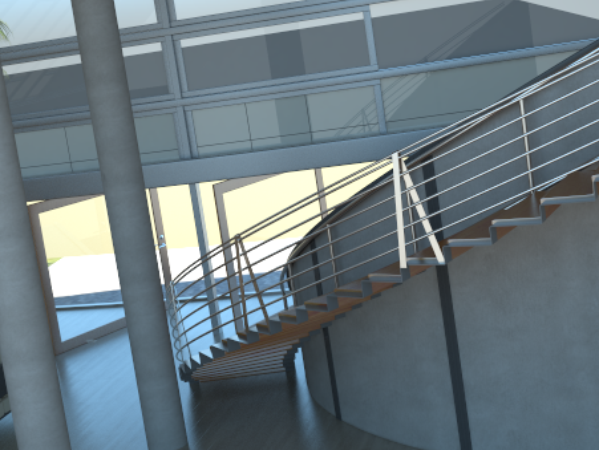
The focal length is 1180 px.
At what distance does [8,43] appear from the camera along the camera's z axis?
1500cm

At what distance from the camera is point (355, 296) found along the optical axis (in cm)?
852

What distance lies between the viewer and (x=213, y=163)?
46.9 feet

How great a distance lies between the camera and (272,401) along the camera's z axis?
12.0 meters

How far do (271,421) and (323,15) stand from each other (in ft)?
16.7

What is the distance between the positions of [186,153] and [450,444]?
19.7 ft

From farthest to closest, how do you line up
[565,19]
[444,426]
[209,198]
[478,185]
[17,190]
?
[209,198] → [565,19] → [444,426] → [478,185] → [17,190]

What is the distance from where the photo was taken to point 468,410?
31.9 ft

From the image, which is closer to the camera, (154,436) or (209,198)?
(154,436)

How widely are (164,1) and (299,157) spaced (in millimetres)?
2539

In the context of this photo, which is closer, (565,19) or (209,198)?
(565,19)

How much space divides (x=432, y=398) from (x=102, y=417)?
3988mm

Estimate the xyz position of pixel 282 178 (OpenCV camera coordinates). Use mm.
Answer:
(-225, -603, 15213)

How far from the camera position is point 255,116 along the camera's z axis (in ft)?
47.1

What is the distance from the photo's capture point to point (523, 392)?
9.36 m

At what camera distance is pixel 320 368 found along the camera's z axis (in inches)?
450

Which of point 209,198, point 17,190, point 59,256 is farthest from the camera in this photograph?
point 209,198

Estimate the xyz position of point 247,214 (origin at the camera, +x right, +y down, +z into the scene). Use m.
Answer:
(-0.64, -0.13, 14.61)

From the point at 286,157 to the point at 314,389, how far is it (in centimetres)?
335

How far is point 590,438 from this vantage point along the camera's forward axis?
918 centimetres

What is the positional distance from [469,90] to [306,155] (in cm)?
208

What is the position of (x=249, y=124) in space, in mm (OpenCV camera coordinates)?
(-620, -1239, 14386)

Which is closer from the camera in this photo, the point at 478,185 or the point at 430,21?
the point at 478,185
